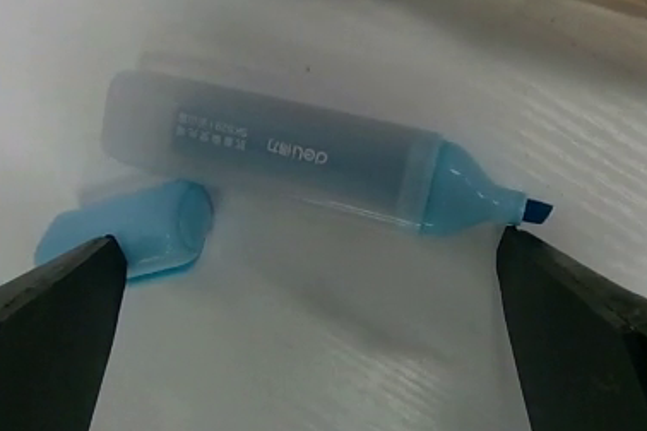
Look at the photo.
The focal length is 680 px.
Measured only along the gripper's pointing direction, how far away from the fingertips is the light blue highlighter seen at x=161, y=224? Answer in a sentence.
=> The remaining forward travel before the fingers are even with the light blue highlighter seen at x=161, y=224 is 0.9 centimetres.
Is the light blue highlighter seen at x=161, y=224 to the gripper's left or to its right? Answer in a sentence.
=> Horizontally, the light blue highlighter seen at x=161, y=224 is offset from the gripper to the left.
